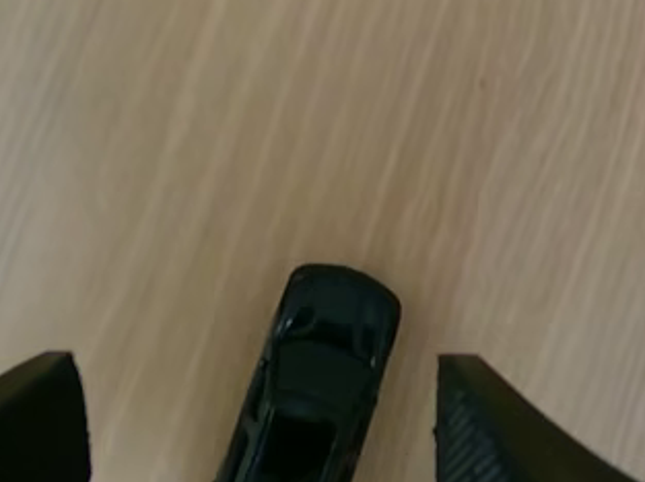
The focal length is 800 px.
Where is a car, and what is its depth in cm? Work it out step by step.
Position in the image: (303, 425)
Edge pixels: (243, 405), (360, 444)
Span in pixels = sqrt((360 - 243)**2 + (444 - 405)**2) = 123 px
Physical span ~ 2.6 cm
Depth = focal length * physical span / span in pixels = 800 * 2.6 / 123 = 16.9 cm
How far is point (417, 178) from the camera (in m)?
0.198
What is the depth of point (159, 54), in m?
0.199
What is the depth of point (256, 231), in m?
0.194
